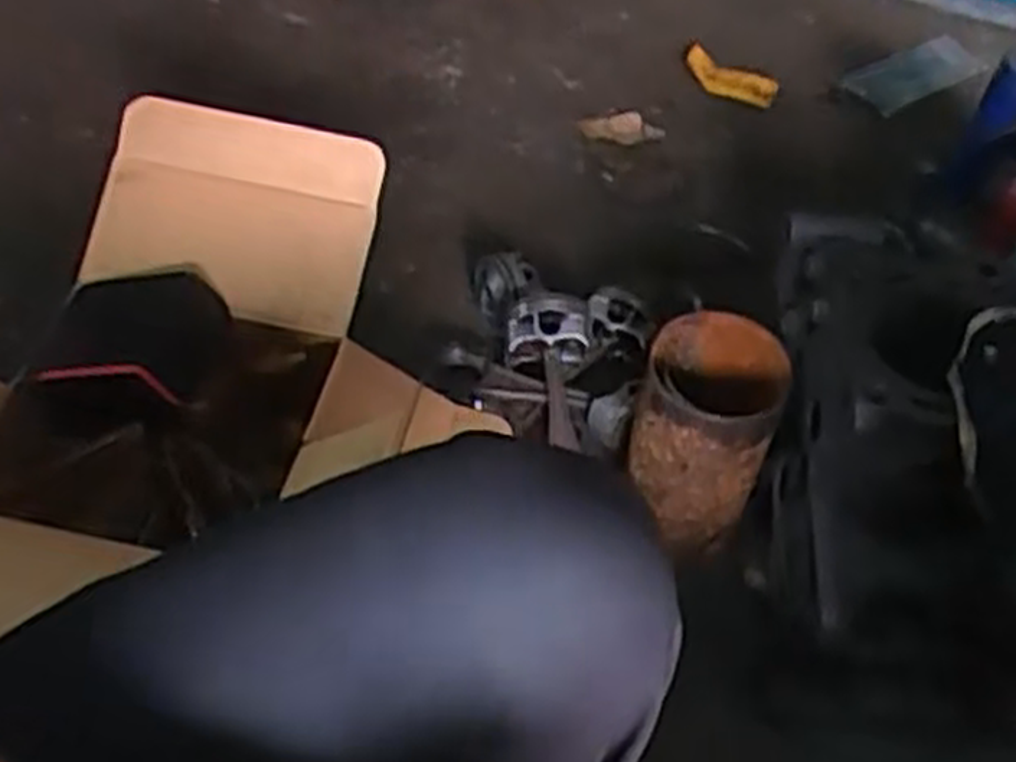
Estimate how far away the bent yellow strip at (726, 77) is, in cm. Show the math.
Edge pixels: (683, 57), (774, 99)
Actual size ≈ 11.3 cm
Apparent size = √((774 − 683)² + (99 − 57)²) = 100 px
Focal length ≈ 1140 px
Depth = focal length × actual size / apparent size = 1140 × 11.3 / 100 = 128.8 cm
